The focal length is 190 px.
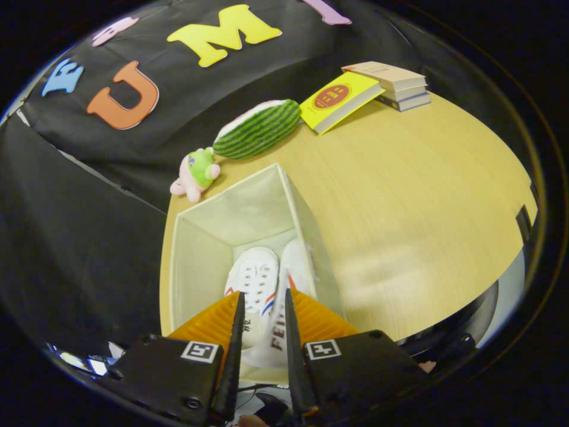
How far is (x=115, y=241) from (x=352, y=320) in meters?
0.995

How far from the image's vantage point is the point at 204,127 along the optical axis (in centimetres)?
68.7

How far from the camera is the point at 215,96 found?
593 millimetres

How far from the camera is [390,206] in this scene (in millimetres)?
326

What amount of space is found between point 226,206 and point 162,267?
439 mm

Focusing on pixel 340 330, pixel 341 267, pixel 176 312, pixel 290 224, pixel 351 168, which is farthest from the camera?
pixel 351 168

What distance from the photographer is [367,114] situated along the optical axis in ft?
1.538

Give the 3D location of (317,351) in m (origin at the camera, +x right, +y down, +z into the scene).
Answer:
(0.017, 0.068, 0.063)

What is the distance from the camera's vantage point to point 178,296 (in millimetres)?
214

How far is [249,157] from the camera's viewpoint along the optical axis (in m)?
0.584

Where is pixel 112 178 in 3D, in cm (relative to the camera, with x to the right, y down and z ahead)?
(-89.9, -23.2, 71.4)

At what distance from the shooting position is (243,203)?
0.294 m

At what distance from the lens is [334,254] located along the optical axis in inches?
13.19

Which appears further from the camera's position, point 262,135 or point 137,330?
point 137,330

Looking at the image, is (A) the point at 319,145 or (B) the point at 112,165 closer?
(A) the point at 319,145

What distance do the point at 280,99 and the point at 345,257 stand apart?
71.0cm

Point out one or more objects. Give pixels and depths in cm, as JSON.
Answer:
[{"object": "open storage box", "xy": [191, 261], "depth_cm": 27.3}, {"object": "table", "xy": [411, 196], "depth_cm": 31.3}]

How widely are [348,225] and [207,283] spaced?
10.92 inches
